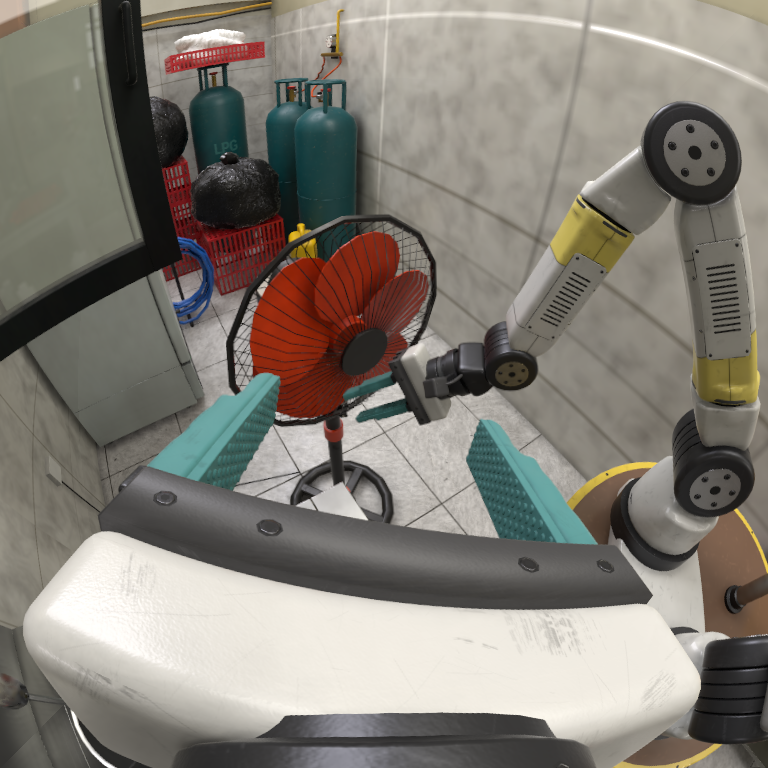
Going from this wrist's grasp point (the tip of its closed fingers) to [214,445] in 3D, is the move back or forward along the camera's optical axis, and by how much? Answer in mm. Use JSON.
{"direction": "back", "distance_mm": 80}

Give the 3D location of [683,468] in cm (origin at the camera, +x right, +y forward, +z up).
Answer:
(37.6, 38.0, -10.6)

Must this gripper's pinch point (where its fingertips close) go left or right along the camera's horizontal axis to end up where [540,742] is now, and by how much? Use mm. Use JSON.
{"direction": "right", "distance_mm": 20}

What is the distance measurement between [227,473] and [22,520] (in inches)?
45.91

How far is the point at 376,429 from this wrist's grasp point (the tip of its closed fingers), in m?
1.578

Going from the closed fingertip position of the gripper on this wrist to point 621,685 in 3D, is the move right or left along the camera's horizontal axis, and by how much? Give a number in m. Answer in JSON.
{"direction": "right", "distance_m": 0.040}

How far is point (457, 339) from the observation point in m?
2.067

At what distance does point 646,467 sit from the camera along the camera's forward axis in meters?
0.619

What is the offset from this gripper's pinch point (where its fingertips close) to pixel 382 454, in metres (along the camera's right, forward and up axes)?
(-0.003, 1.478, -0.287)

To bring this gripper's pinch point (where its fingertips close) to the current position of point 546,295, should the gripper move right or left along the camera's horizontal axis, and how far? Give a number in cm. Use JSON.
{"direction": "right", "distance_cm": 18.8}

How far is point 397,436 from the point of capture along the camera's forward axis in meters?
1.730

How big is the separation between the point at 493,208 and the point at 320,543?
1.666m

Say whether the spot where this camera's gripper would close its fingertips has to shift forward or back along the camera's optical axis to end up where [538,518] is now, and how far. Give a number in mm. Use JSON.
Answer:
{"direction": "back", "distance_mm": 75}

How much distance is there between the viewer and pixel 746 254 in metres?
0.249

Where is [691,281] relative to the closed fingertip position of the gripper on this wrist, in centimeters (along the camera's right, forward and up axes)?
(31.8, 11.7, 12.2)

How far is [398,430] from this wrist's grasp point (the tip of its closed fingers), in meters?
1.581

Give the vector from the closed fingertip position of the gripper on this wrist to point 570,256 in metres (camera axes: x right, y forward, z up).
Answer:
(0.202, 0.183, 0.154)

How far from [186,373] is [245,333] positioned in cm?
59.9

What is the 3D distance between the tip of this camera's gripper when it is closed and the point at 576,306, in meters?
0.335

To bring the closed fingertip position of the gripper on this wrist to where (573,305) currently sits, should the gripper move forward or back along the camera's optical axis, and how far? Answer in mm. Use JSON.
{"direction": "forward", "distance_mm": 223}
